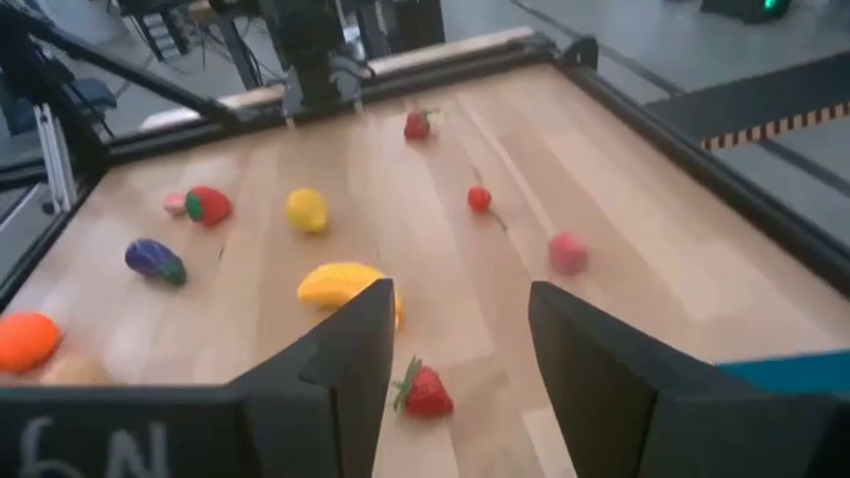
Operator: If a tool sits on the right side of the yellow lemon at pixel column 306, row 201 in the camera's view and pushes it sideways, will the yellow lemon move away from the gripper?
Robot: yes
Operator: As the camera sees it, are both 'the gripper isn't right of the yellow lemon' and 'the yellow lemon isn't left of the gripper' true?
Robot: no
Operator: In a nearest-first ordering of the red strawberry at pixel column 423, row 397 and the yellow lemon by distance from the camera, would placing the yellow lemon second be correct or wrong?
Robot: correct
